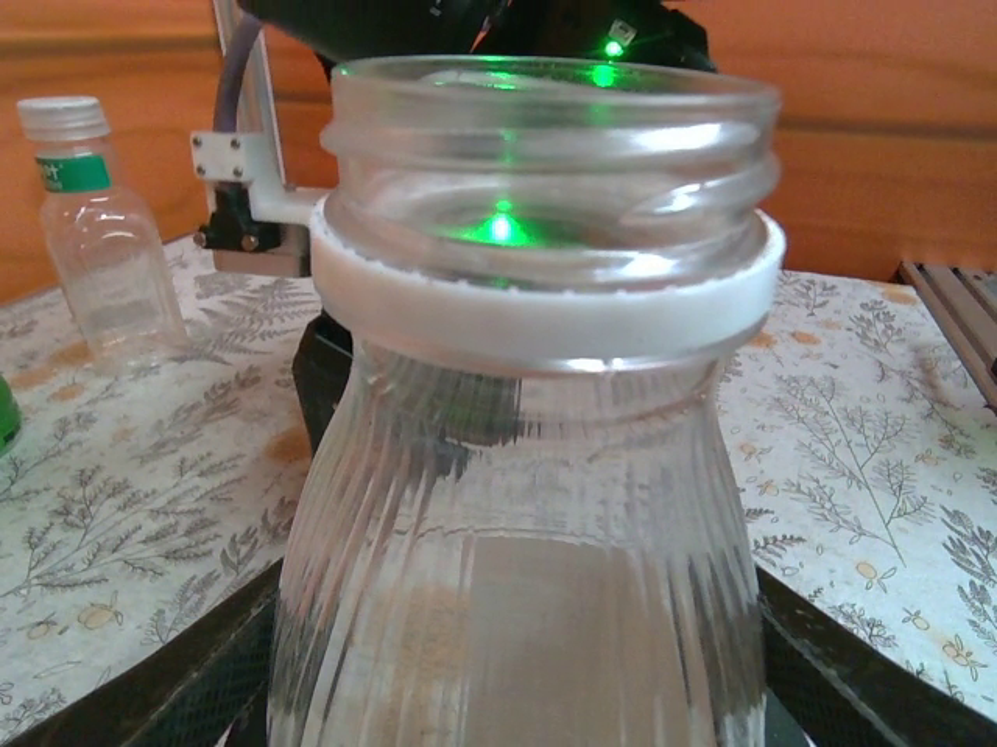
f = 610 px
Q1. If the photo were flipped upside down, which of the white cap located at (56, 117) or the green bottle located at (8, 408) would end up nearer the bottom edge? Format: JSON
A1. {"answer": "the white cap"}

Q2. Relative to the green bottle located at (8, 408), is steering to the left a move away from or toward it? Format: JSON
A2. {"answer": "toward"}

Q3. To get the green bottle located at (8, 408) out of the picture by the longest sideways route, do I slide it right or left? Format: JSON
A3. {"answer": "right"}

Q4. To keep clear of the white cap located at (56, 117), which way should the gripper head, right or left, from the camera's view? Format: JSON
A4. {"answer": "right"}

Q5. To move the small bottle located at (102, 234) off the picture by the shortest route, should it be slid left or right? Format: JSON
A5. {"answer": "left"}

